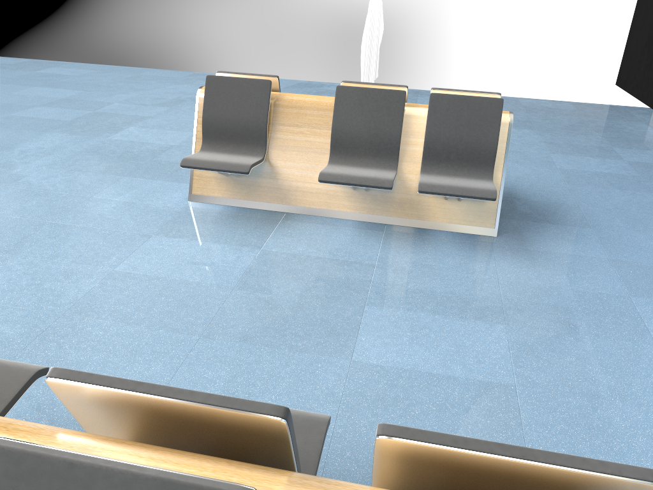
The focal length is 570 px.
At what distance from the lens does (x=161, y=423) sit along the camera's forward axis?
3.77ft

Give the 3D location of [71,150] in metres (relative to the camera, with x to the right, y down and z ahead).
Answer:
(-2.38, -0.88, 5.28)

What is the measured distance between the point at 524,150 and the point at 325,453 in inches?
185

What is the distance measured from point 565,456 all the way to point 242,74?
12.5 feet

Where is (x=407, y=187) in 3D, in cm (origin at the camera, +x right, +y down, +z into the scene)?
(58, -41, 401)

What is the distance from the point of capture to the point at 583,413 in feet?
7.76

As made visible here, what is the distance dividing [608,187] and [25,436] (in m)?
5.02

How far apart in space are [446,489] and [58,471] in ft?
2.32

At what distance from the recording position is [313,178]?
4115 millimetres

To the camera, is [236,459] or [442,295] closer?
[236,459]

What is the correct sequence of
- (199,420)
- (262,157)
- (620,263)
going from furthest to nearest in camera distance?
(262,157)
(620,263)
(199,420)

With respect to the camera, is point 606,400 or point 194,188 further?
point 194,188

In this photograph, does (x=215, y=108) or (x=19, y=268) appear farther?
(x=215, y=108)

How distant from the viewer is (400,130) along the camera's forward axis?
391 cm

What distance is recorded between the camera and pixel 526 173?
207 inches

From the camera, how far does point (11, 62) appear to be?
9419 mm

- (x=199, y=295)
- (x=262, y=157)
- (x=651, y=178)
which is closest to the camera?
(x=199, y=295)

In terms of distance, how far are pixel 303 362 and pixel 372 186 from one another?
4.80ft

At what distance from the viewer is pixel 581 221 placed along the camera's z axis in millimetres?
4260

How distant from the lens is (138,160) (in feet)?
16.8

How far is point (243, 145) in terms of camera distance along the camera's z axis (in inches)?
163

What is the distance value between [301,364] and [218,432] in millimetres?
1465

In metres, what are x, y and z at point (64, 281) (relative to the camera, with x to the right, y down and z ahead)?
(-1.46, 0.20, 3.15)
